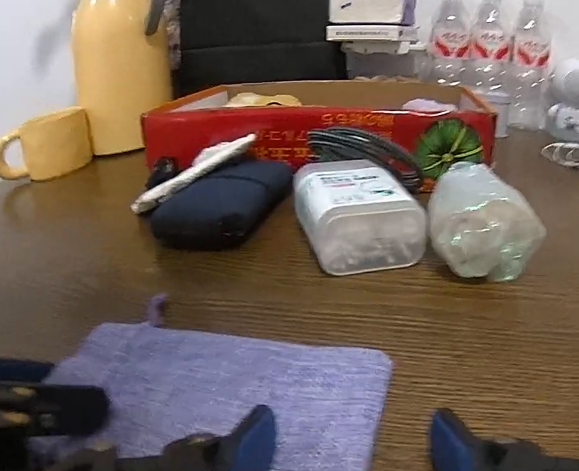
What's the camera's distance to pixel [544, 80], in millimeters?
About 622 millimeters from the camera.
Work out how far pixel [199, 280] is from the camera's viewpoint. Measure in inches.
About 10.9 inches from the camera.
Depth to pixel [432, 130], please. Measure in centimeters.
Estimated at 37.1 centimeters.
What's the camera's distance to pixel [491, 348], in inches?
The camera is 7.8 inches from pixel [491, 348].
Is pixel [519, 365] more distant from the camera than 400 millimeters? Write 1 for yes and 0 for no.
0
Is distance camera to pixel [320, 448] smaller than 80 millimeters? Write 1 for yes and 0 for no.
0
